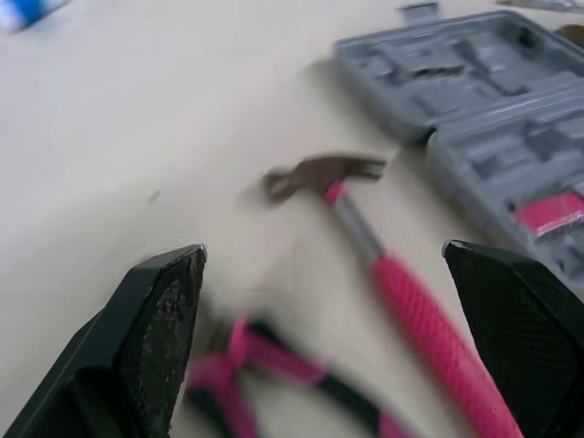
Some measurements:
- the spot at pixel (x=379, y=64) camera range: 31.4 centimeters.
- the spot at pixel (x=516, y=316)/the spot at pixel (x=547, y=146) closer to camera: The spot at pixel (x=516, y=316).
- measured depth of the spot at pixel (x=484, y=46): 34.3 centimeters.
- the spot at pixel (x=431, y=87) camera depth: 29.9 centimeters.
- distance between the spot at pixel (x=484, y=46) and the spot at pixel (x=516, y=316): 35.7 centimeters.
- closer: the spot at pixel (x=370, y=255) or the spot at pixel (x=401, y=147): The spot at pixel (x=370, y=255).
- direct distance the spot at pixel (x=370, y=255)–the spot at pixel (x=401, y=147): 10.0 centimeters.
